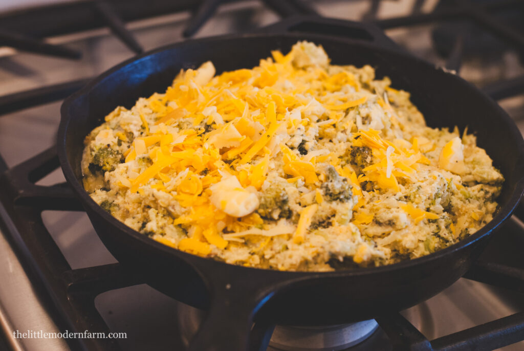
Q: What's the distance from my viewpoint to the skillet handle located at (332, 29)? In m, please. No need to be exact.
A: 0.52 m
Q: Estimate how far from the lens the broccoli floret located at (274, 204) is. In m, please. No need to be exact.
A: 0.33 m
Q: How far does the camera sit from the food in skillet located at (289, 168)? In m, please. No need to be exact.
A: 0.35 m
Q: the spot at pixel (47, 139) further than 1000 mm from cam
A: nope
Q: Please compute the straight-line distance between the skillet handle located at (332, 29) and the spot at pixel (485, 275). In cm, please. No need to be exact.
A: 24 cm
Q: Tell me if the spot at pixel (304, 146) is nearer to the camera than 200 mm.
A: nope
